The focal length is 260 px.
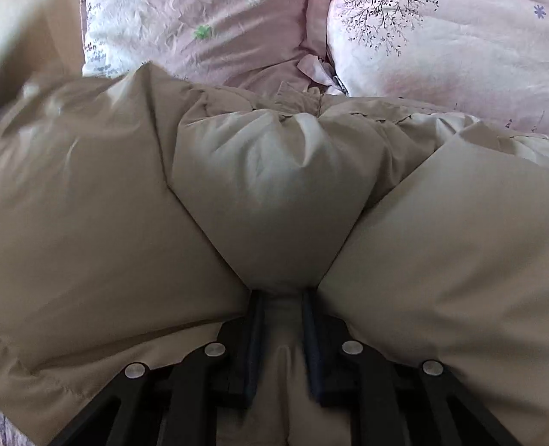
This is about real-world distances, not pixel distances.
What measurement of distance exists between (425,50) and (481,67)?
0.07 metres

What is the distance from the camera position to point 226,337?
0.08 meters

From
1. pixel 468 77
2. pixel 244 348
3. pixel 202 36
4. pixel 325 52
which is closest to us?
pixel 244 348

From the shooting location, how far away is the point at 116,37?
267mm

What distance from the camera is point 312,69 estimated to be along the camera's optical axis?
0.29m

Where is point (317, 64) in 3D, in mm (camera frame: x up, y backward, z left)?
(203, -292, -53)

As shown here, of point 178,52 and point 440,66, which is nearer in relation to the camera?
point 440,66

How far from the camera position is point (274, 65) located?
0.29m

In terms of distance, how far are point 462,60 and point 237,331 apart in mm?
315

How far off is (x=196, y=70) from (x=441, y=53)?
282mm

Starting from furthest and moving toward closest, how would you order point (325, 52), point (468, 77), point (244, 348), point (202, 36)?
point (325, 52)
point (202, 36)
point (468, 77)
point (244, 348)

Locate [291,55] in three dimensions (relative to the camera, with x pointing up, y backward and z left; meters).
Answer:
(0.216, -0.292, -0.019)

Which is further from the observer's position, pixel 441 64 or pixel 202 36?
pixel 202 36

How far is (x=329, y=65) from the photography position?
0.982 feet

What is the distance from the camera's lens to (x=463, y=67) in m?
0.19

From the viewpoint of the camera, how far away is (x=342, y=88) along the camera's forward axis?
297 millimetres

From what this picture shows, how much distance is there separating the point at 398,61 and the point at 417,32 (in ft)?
0.15

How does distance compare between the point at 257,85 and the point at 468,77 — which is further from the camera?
the point at 257,85

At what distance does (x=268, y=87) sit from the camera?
0.29 m

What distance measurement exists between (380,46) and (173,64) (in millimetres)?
248

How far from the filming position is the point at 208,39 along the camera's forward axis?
0.26m

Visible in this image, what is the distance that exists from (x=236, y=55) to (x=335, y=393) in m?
0.33

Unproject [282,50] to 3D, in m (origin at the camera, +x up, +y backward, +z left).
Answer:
(0.219, -0.283, -0.008)
